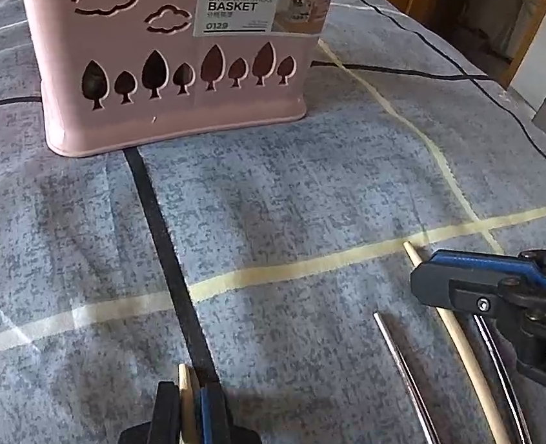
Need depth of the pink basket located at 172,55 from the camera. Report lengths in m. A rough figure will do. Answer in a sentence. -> The distance between the camera and the pink basket located at 172,55 comes out to 0.17 m.
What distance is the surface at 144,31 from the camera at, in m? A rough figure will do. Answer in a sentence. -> The camera depth at the surface at 144,31 is 0.15 m.
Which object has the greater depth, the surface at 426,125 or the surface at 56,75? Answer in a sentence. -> Of the pair the surface at 426,125 and the surface at 56,75, the one farther out is the surface at 426,125.
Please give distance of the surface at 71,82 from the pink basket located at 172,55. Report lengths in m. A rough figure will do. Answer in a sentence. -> Measured point to point, the surface at 71,82 and the pink basket located at 172,55 are 0.05 m apart.
